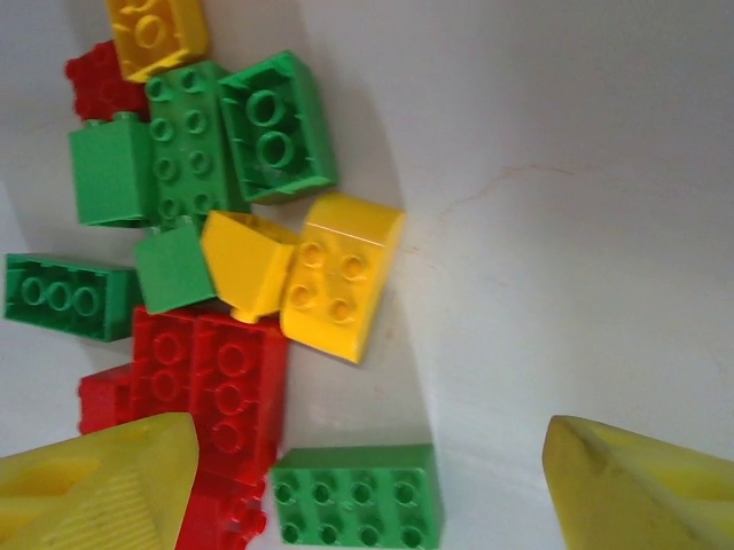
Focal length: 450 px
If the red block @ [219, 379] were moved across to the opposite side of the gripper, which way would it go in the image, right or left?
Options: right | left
right

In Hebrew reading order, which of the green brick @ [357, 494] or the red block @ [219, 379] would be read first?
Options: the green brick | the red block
the green brick

